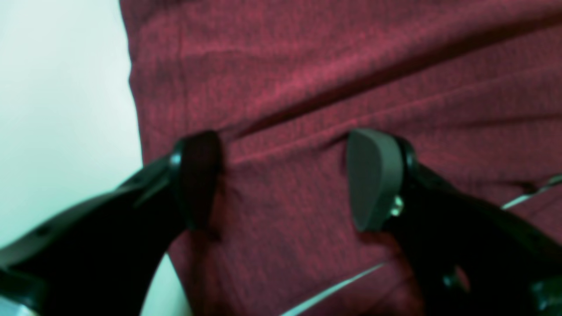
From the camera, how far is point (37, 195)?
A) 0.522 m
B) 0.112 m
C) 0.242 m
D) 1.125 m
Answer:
B)
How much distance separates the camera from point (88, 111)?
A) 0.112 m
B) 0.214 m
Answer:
A)
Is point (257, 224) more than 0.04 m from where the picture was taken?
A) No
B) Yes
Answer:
B)
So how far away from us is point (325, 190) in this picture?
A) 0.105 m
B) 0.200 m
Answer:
A)
